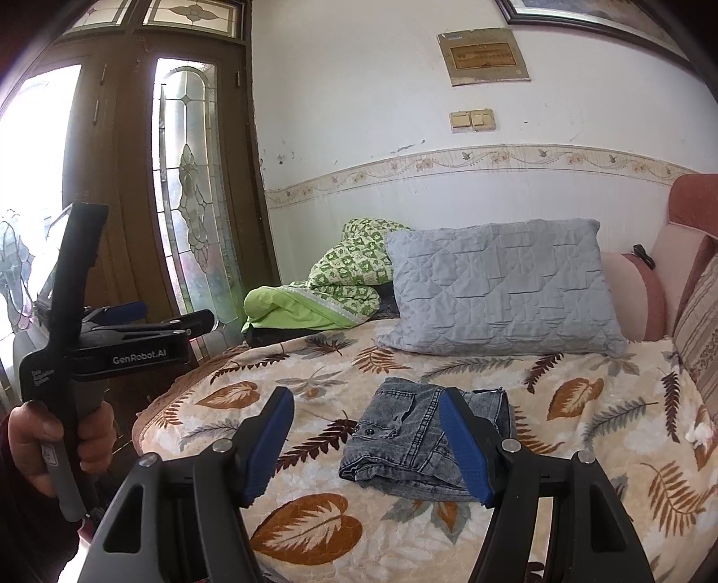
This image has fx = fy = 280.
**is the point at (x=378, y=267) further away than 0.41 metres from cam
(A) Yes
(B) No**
A

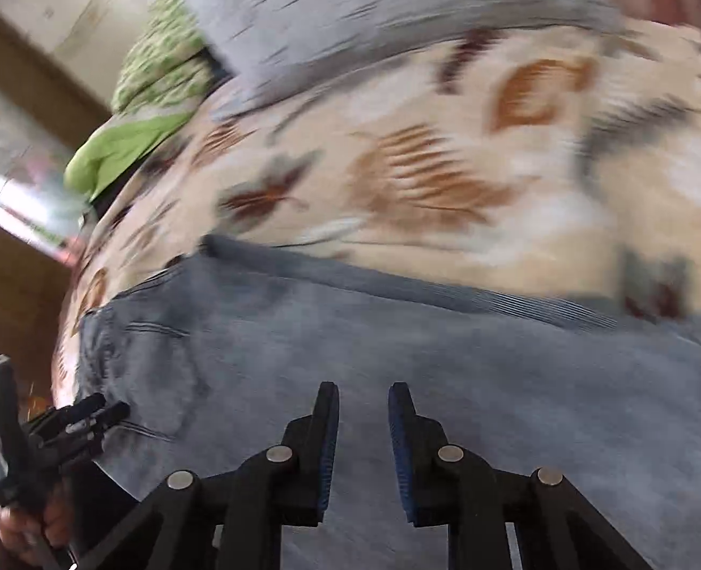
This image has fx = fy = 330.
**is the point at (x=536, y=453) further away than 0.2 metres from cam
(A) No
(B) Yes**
A

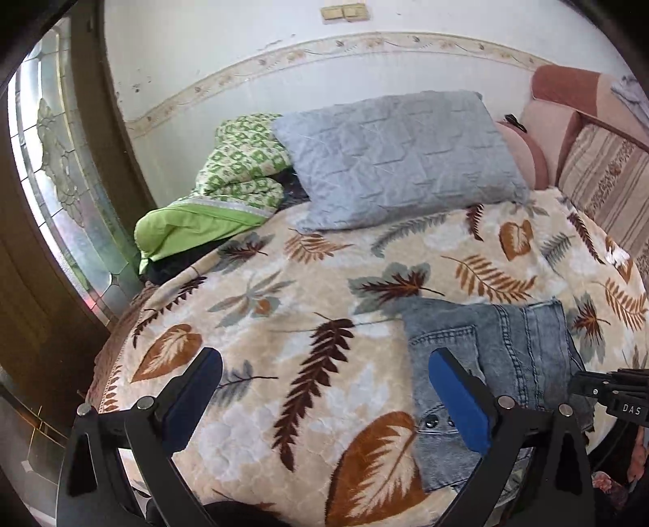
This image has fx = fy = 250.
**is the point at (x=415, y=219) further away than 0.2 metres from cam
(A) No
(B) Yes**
B

